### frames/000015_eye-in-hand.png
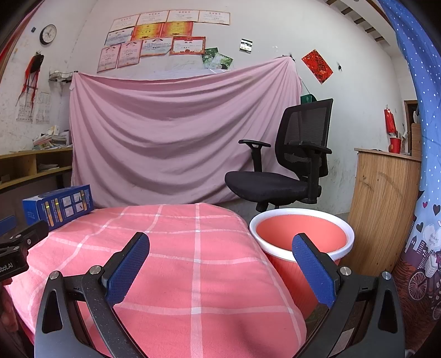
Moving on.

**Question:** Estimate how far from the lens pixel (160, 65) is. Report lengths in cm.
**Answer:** 107.0 centimetres

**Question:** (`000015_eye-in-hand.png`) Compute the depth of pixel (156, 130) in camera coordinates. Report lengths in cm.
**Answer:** 110.2 centimetres

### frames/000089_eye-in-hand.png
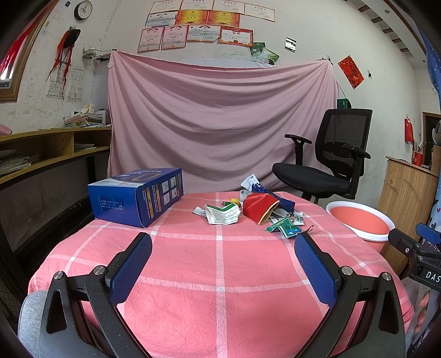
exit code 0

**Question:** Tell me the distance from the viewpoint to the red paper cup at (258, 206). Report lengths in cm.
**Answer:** 35.0 centimetres

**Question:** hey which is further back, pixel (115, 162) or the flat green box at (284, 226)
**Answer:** pixel (115, 162)

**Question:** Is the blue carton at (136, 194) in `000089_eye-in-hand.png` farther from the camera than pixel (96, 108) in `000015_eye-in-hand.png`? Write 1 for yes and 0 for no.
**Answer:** 0

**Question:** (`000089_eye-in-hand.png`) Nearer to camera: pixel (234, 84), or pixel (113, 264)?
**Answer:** pixel (113, 264)

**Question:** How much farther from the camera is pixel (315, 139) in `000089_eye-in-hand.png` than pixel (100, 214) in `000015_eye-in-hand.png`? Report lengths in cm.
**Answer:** 72.2 centimetres

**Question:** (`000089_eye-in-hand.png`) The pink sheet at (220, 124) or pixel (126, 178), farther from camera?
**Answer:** the pink sheet at (220, 124)

